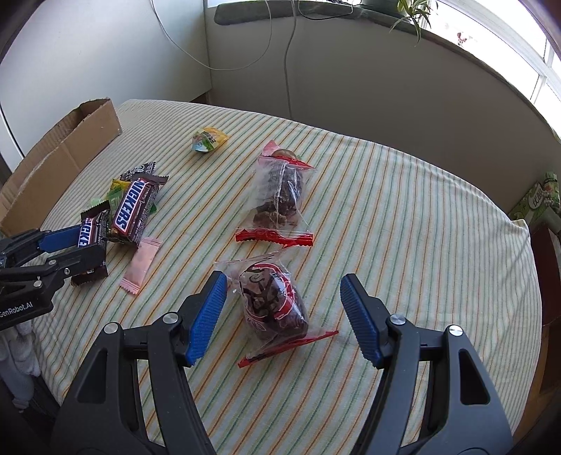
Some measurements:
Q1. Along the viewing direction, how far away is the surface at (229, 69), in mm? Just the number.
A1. 542

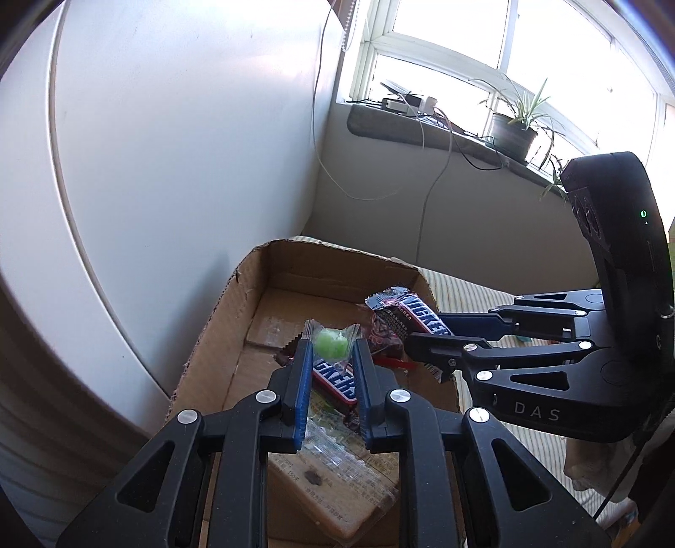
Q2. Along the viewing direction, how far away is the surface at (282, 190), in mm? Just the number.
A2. 371

